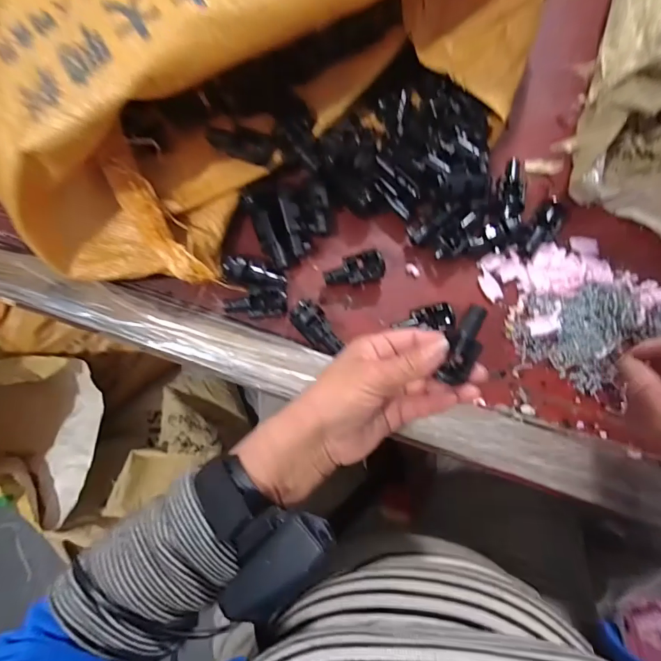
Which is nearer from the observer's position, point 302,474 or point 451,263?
point 302,474

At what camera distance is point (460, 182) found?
1.111ft

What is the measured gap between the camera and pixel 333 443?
24.5 cm

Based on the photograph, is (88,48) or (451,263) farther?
(451,263)

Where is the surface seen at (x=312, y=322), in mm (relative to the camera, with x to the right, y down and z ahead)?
(-15, -6, 332)

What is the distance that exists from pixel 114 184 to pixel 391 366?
0.26 metres

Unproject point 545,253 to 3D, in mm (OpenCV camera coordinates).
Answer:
(197, -70, 366)

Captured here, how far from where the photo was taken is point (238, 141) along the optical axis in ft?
1.14

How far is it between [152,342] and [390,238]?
0.751 ft

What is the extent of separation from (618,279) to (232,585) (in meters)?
0.40

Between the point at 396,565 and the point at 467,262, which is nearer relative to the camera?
the point at 396,565

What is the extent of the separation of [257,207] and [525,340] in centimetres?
26.2

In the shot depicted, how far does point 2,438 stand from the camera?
0.81 metres

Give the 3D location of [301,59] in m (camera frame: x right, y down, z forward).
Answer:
(-0.027, -0.249, 0.372)

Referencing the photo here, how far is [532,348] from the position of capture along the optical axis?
35.1 centimetres

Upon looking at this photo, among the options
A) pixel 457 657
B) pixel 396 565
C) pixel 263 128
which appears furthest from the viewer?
pixel 263 128

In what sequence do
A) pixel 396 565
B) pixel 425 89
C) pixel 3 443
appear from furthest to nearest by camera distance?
pixel 3 443 > pixel 425 89 > pixel 396 565

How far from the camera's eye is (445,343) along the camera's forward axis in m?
0.24

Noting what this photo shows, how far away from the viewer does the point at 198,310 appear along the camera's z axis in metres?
0.35

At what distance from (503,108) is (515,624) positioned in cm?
39.4

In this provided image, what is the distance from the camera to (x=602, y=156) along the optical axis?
0.34 meters

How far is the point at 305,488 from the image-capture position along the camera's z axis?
247mm

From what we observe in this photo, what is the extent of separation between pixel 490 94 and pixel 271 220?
21.3cm
